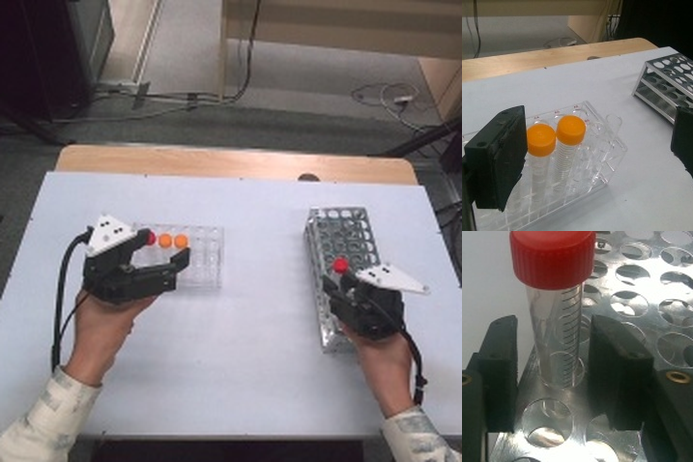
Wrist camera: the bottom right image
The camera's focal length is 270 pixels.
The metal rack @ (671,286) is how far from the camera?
Approximately 14.9 centimeters.
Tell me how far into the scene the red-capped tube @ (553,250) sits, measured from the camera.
About 5.8 centimeters.
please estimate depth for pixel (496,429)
7.6 centimeters or so.
